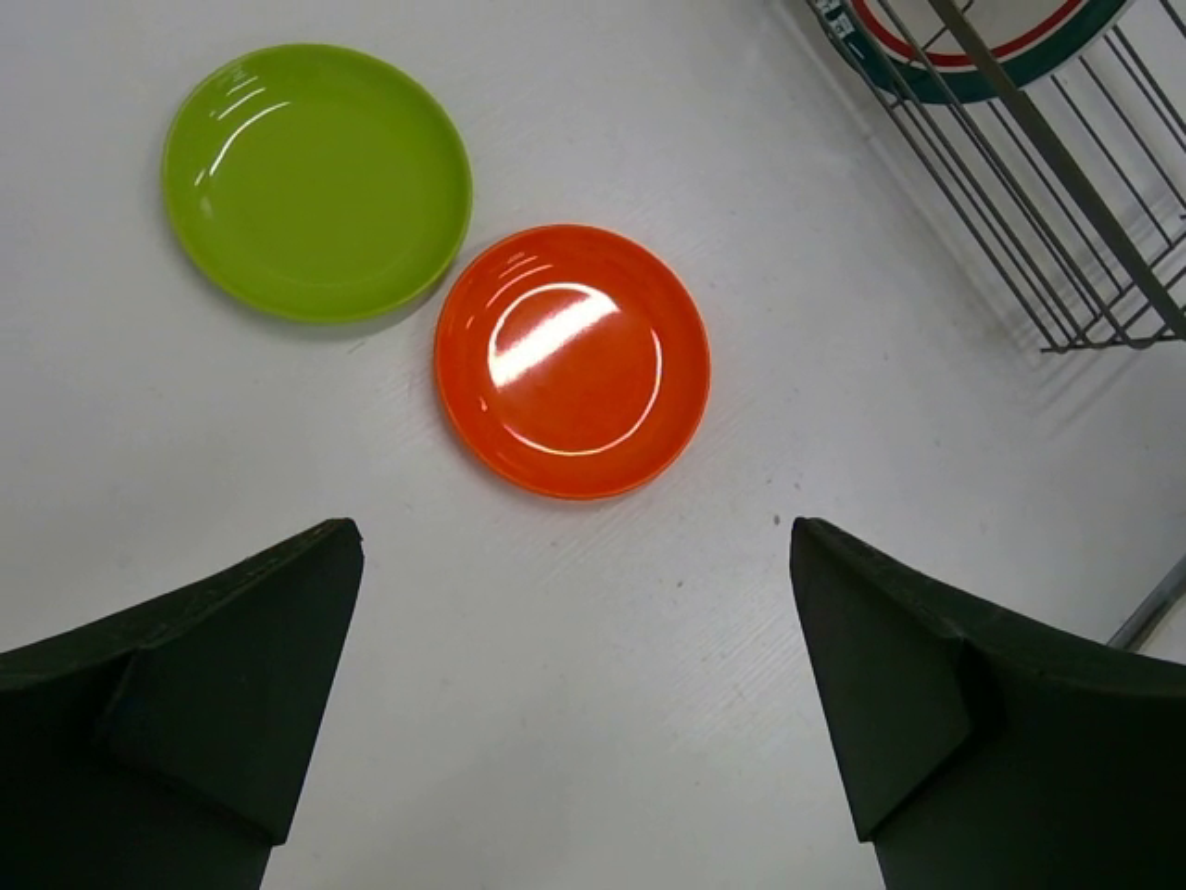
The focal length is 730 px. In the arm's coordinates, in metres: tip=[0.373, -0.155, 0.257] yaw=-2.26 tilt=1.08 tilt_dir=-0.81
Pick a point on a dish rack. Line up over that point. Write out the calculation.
Dish rack: pixel (1060, 171)
Where the gripper would land: (486, 566)
Error right in the picture: about 0.278 m
Error up in the picture: about 0.196 m
Picture right, in the arm's axes = (cos(yaw), sin(yaw)) = (cos(-2.26), sin(-2.26)) = (-0.636, -0.772)
Picture up, in the arm's axes = (-sin(yaw), cos(yaw)) = (0.772, -0.636)
Move = error right * picture right + error up * picture up = 0.278 * (-0.636, -0.772) + 0.196 * (0.772, -0.636) = (-0.025, -0.339) m
Target = tip + move = (0.373, -0.155) + (-0.025, -0.339) = (0.348, -0.494) m
Length of the move = sqrt((-0.025)^2 + (-0.339)^2) = 0.340 m
Already lined up (within 0.02 m)? 0.340 >= 0.02, so no
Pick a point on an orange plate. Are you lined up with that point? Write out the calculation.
Orange plate: pixel (575, 371)
Where the gripper would land: (486, 566)
Error right in the picture: about 0.044 m
Error up in the picture: about 0.105 m
Picture right, in the arm's axes = (cos(yaw), sin(yaw)) = (cos(-2.26), sin(-2.26)) = (-0.636, -0.772)
Picture up, in the arm's axes = (-sin(yaw), cos(yaw)) = (0.772, -0.636)
Move = error right * picture right + error up * picture up = 0.044 * (-0.636, -0.772) + 0.105 * (0.772, -0.636) = (0.053, -0.101) m
Target = tip + move = (0.373, -0.155) + (0.053, -0.101) = (0.426, -0.256) m
Length of the move = sqrt(0.053^2 + (-0.101)^2) = 0.114 m
Lined up (within 0.02 m)? 0.114 >= 0.02, so no
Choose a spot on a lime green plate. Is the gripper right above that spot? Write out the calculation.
Lime green plate: pixel (319, 190)
Where the gripper would land: (486, 566)
Error right in the picture: about -0.094 m
Error up in the picture: about 0.194 m
Picture right, in the arm's axes = (cos(yaw), sin(yaw)) = (cos(-2.26), sin(-2.26)) = (-0.636, -0.772)
Picture up, in the arm's axes = (-sin(yaw), cos(yaw)) = (0.772, -0.636)
Move = error right * picture right + error up * picture up = -0.094 * (-0.636, -0.772) + 0.194 * (0.772, -0.636) = (0.210, -0.051) m
Target = tip + move = (0.373, -0.155) + (0.210, -0.051) = (0.583, -0.206) m
Length of the move = sqrt(0.210^2 + (-0.051)^2) = 0.216 m
Lined up (within 0.02 m)? 0.216 >= 0.02, so no
